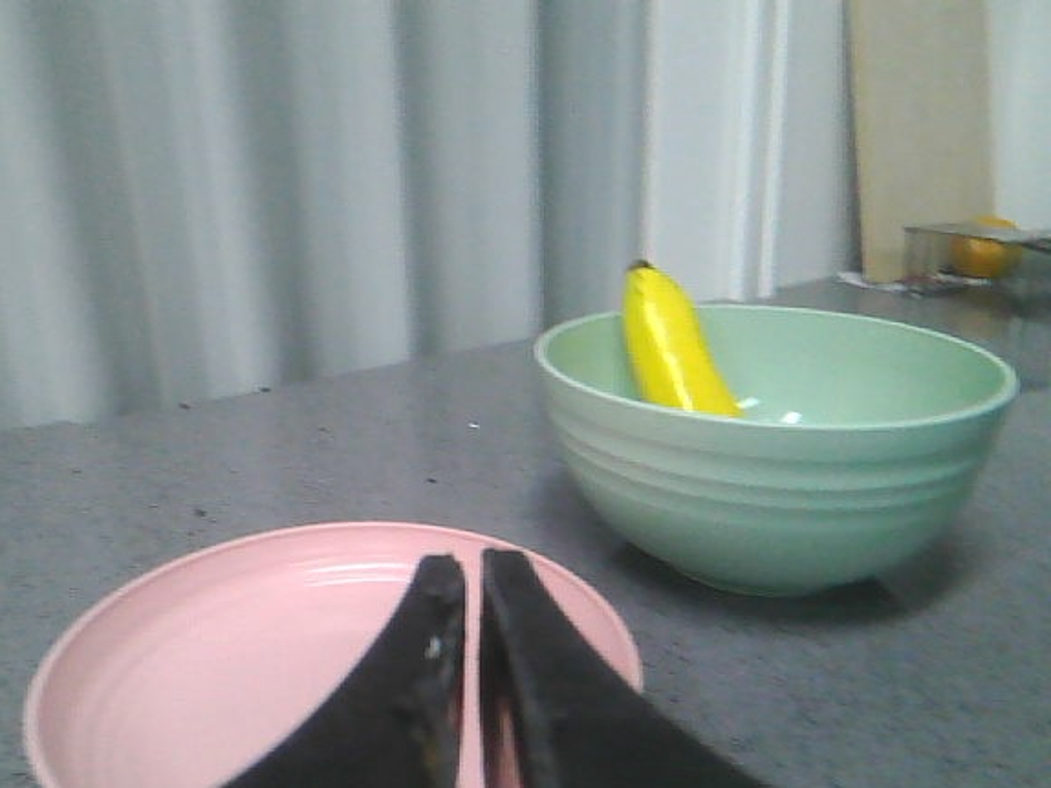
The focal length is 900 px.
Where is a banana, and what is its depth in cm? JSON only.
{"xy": [671, 358], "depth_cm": 44.7}
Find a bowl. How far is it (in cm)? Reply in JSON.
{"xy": [850, 462], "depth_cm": 31.7}
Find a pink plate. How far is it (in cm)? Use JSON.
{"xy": [202, 660], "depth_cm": 34.3}
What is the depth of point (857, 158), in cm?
97.6
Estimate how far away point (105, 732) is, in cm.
30.2
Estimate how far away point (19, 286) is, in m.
0.617
